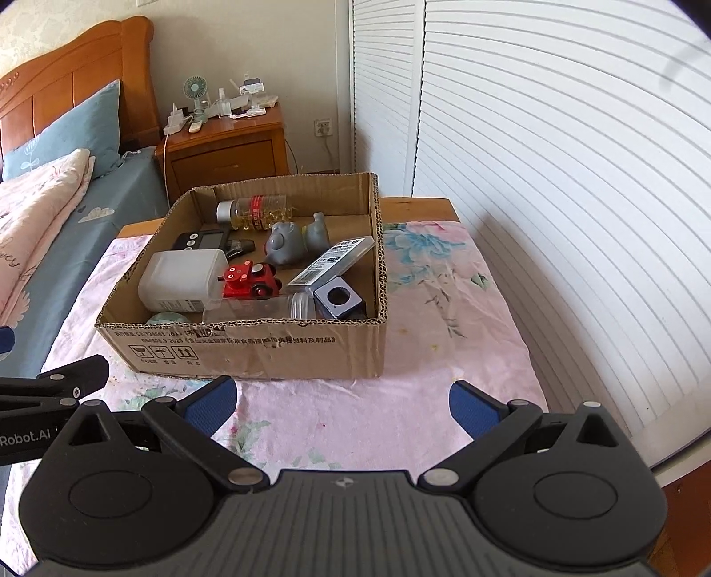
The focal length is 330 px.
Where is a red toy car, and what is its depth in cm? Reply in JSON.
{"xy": [251, 280], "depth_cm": 27.6}
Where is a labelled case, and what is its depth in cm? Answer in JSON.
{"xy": [331, 265], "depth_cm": 29.9}
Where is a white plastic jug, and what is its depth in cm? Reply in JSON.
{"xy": [182, 280], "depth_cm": 29.3}
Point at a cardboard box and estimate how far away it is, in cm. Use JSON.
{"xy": [249, 351], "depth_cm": 24.5}
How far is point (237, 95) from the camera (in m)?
1.157
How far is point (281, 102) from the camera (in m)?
1.280
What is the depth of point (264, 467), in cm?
23.1
